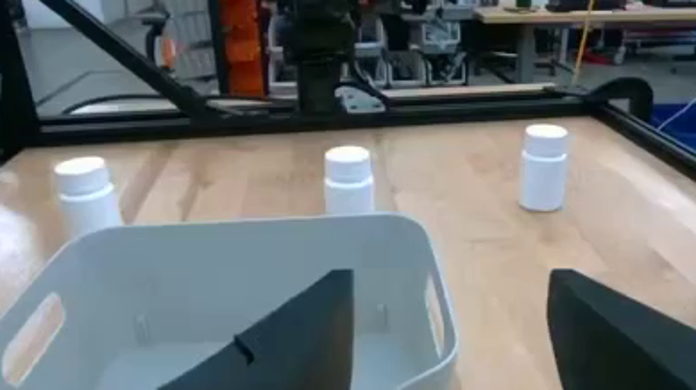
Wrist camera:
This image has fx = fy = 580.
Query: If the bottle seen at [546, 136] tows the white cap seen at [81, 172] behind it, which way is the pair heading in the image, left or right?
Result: Right.
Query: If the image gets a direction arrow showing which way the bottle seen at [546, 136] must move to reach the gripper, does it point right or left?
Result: Left.
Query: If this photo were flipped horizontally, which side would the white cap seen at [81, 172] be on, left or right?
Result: Right.
